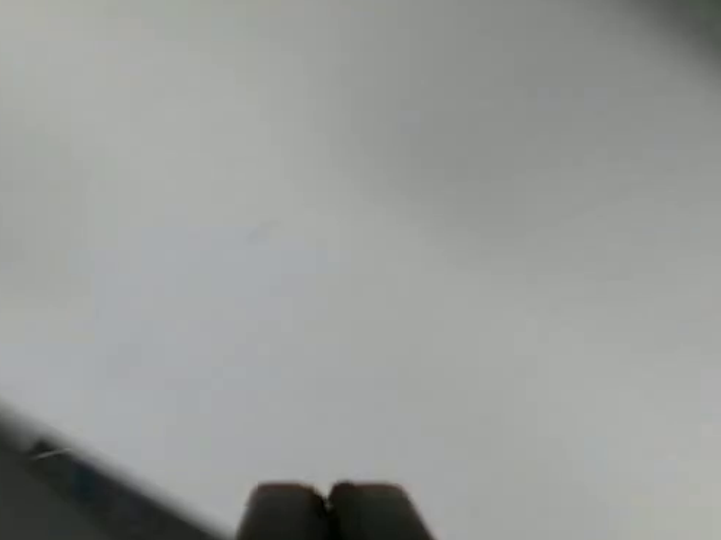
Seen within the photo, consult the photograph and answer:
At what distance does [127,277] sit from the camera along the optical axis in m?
0.17

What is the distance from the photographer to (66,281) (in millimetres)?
166

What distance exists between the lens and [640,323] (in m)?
0.17

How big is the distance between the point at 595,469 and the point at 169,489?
0.06m

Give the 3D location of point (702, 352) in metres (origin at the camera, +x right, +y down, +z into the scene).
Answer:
(0.045, 0.011, 0.178)

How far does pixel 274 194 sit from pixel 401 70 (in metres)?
0.02

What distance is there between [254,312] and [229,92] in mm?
32

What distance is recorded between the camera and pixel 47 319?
169 millimetres

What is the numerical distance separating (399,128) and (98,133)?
3.6 centimetres

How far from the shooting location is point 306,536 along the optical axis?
10.3cm

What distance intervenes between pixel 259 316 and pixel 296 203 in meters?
0.02

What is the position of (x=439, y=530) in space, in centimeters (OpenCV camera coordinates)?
(1.1, 3.8, 19.6)

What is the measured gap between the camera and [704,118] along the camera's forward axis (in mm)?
159

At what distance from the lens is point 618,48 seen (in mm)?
154

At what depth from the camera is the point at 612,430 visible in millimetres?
185

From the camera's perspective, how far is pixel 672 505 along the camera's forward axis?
19.3 centimetres

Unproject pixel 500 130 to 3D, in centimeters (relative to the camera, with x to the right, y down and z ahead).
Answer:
(1.7, -1.7, 15.9)

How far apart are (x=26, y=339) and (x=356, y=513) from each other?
0.08 meters
